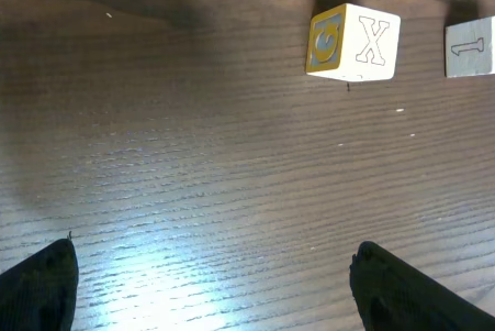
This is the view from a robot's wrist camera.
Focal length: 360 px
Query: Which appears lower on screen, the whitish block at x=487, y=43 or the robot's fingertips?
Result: The robot's fingertips are lower in the image.
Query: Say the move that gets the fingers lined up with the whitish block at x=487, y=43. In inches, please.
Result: Shift it 5.7 in right and 1.3 in up.
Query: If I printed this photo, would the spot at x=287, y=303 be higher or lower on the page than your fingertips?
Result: In the photo, the spot at x=287, y=303 appears lower than the fingertips.
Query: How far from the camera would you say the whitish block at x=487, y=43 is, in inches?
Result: 7.4 in or so.
